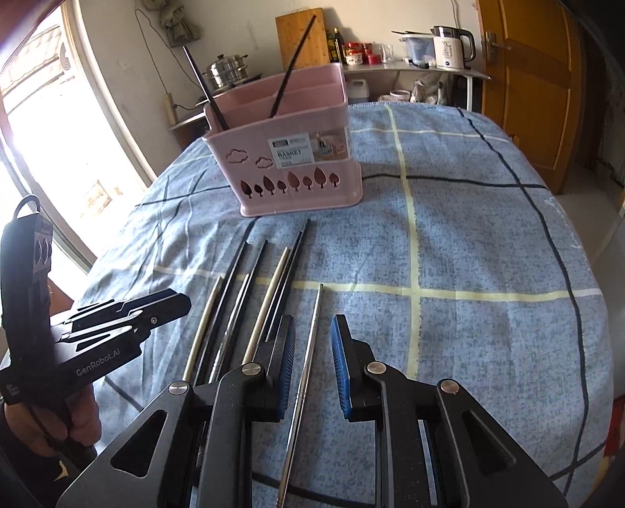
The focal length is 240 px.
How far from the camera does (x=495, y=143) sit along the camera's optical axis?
0.914 ft

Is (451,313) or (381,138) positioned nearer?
(451,313)

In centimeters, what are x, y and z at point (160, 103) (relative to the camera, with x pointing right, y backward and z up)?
(-95.8, -105.4, 101.3)

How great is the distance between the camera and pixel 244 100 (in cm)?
24.1

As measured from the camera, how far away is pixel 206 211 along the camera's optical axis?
313 millimetres

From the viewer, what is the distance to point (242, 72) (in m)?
1.073

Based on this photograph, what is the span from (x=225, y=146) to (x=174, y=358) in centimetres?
20.9

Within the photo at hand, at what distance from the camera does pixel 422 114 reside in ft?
1.232

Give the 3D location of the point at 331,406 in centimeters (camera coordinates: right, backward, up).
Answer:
(1.3, -13.6, -9.3)

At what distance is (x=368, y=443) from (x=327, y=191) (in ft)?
0.750

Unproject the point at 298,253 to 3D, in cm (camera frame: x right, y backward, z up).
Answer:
(-1.2, -22.3, 0.8)

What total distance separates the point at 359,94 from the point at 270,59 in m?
0.666

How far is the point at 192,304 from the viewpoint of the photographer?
8.45 inches

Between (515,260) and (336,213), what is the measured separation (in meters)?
0.185

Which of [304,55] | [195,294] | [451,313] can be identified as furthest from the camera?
[304,55]

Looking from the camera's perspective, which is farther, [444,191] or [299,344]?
[444,191]

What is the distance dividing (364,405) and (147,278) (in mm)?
299

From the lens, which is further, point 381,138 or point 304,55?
point 304,55

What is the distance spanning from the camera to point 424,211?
0.709 ft

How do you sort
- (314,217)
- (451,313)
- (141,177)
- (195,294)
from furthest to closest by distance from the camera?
(141,177) > (314,217) > (195,294) > (451,313)

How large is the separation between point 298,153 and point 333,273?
0.117 meters

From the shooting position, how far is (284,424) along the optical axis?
0.439 ft

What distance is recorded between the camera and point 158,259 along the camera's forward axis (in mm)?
271
